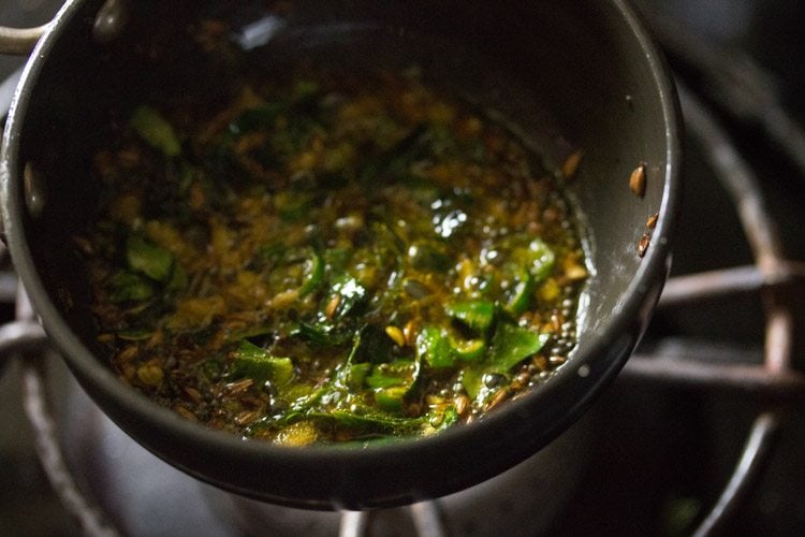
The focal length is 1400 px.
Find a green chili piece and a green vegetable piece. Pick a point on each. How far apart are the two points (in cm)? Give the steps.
Green chili piece: pixel (512, 346), depth ≈ 24.4 cm
Green vegetable piece: pixel (370, 421), depth ≈ 22.9 cm
Difference across the image ≈ 2.7 cm
Depth difference = 24.4 - 22.9 = 1.5 cm
Distance = sqrt(difference across the image^2 + depth difference^2) = sqrt(2.7^2 + 1.5^2) = 3.1 cm
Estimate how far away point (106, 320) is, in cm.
24.5
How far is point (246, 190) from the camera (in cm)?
27.0
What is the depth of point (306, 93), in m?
0.285
